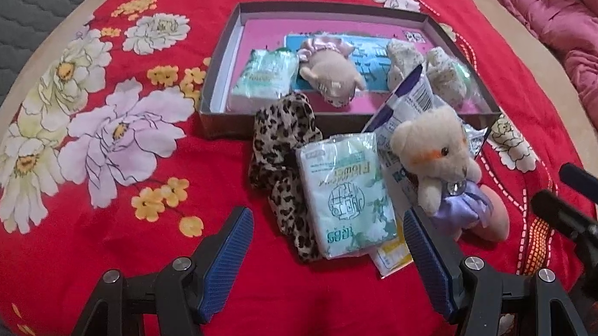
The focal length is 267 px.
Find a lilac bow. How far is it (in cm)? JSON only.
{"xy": [461, 207], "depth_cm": 16.8}
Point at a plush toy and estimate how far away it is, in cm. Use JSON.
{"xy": [331, 73], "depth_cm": 23.7}
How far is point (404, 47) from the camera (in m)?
0.25
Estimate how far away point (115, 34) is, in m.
0.28
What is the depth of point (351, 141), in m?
0.18
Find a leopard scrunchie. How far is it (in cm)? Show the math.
Location: (279, 155)
Opposite edges: (285, 94), (285, 235)
Size in the image = 235 − 94 = 141 px
Physical size ≈ 10.4 cm
Distance from the camera = focal length × physical size ÷ size in the image = 267 × 10.4 ÷ 141 = 19.7 cm
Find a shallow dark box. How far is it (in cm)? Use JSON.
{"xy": [226, 61], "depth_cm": 28.1}
